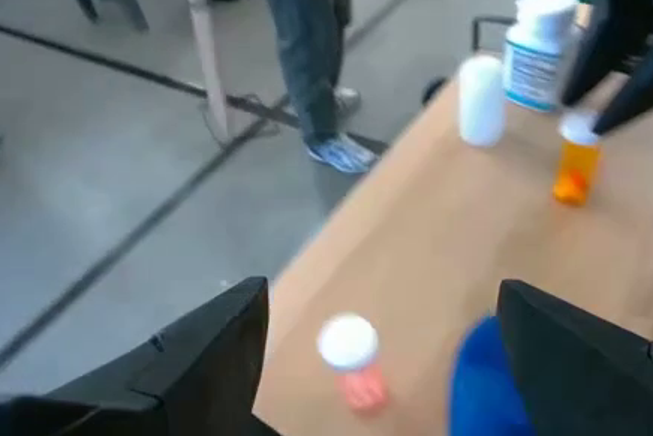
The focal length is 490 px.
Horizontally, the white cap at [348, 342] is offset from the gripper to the left.
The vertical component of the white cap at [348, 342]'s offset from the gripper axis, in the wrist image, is 7.4 cm down.
